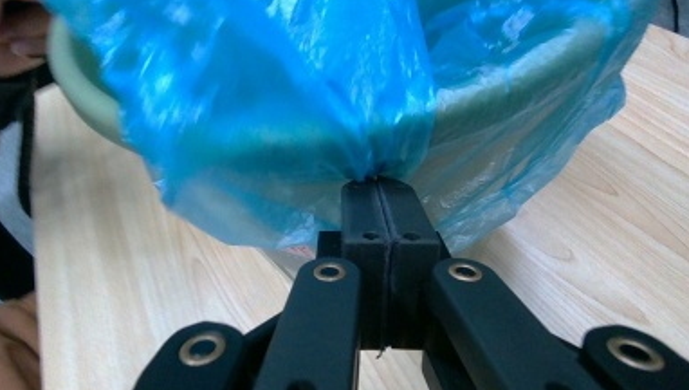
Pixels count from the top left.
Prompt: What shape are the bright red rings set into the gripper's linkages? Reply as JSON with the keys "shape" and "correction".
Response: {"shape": "round", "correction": "The rings are brass-coloured, not bright red."}

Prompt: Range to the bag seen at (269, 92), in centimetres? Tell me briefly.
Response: From the viewpoint of this photo, the bag seen at (269, 92) is 9.6 centimetres away.

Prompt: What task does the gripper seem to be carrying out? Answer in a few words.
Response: Handling a bin's plastic liner

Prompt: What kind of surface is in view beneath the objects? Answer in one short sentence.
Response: It is a light surface with a wood-grain pattern.

